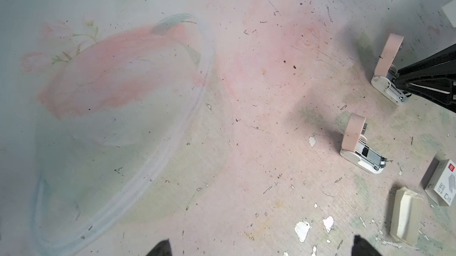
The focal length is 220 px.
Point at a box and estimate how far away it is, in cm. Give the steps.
Position in the image: (443, 186)
Opposite edges: (435, 201), (455, 164)
Size in pixels = sqrt((455 - 435)^2 + (201 - 164)^2) = 42 px
Real size: about 6.0 cm
Distance = focal length * real size / size in pixels = 220 * 6.0 / 42 = 31.4 cm
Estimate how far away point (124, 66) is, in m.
0.25
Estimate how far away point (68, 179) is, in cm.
21.8
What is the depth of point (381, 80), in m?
0.31
